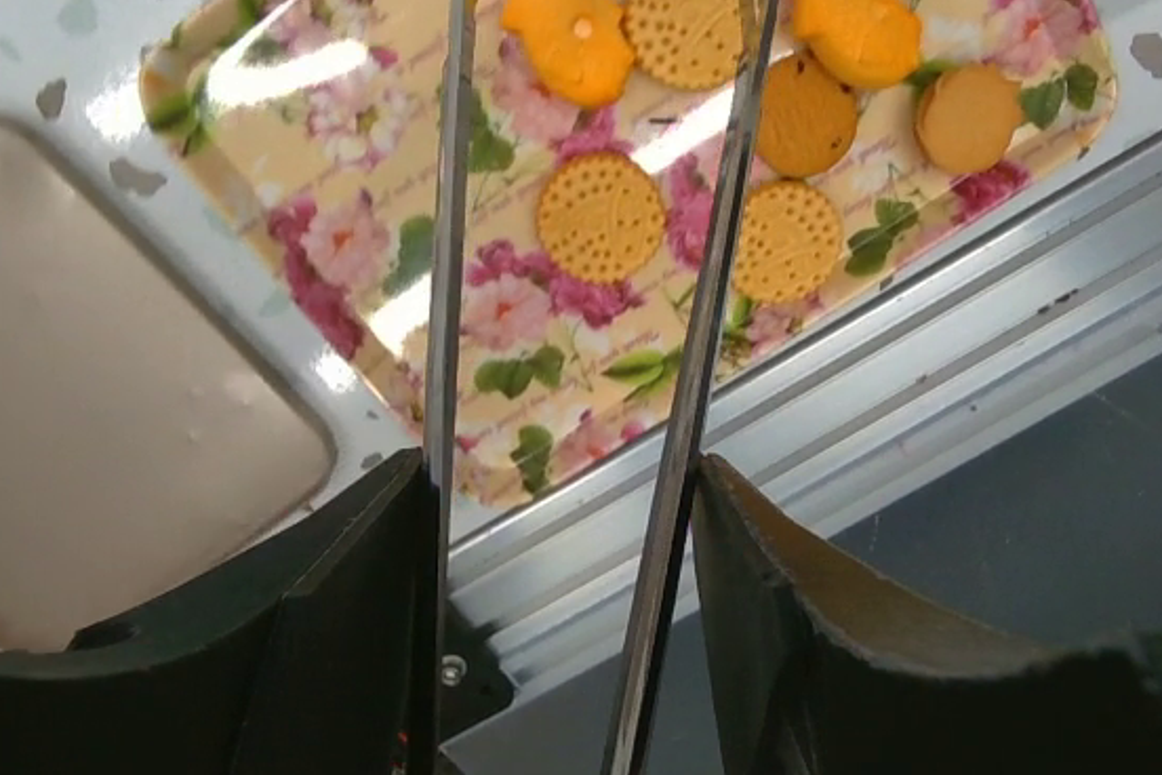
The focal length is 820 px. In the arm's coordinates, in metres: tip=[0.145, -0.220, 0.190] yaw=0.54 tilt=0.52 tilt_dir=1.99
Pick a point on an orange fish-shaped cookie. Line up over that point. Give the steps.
Orange fish-shaped cookie: pixel (565, 20)
Spot straight below the gripper: (544, 256)
Gap right in the picture ~ 0.007 m
Gap up in the picture ~ 0.082 m
Picture right, in the arm's axes = (cos(yaw), sin(yaw)) = (cos(0.54), sin(0.54)) = (0.858, 0.514)
Picture up, in the arm's axes = (-sin(yaw), cos(yaw)) = (-0.514, 0.858)
Move = gap right * picture right + gap up * picture up = 0.007 * (0.858, 0.514) + 0.082 * (-0.514, 0.858) = (-0.036, 0.074) m
Target = tip + move = (0.145, -0.220) + (-0.036, 0.074) = (0.109, -0.146) m
Length of the move = sqrt((-0.036)**2 + 0.074**2) = 0.082 m
Already lined up (within 0.02 m)? 0.082 >= 0.02, so no
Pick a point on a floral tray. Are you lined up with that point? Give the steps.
Floral tray: pixel (289, 91)
Spot straight below the gripper: (544, 256)
Gap right in the picture ~ -0.089 m
Gap up in the picture ~ 0.057 m
Picture right, in the arm's axes = (cos(yaw), sin(yaw)) = (cos(0.54), sin(0.54)) = (0.858, 0.514)
Picture up, in the arm's axes = (-sin(yaw), cos(yaw)) = (-0.514, 0.858)
Move = gap right * picture right + gap up * picture up = -0.089 * (0.858, 0.514) + 0.057 * (-0.514, 0.858) = (-0.106, 0.003) m
Target = tip + move = (0.145, -0.220) + (-0.106, 0.003) = (0.039, -0.217) m
Length of the move = sqrt((-0.106)**2 + 0.003**2) = 0.106 m
Lined up (within 0.02 m)? 0.106 >= 0.02, so no
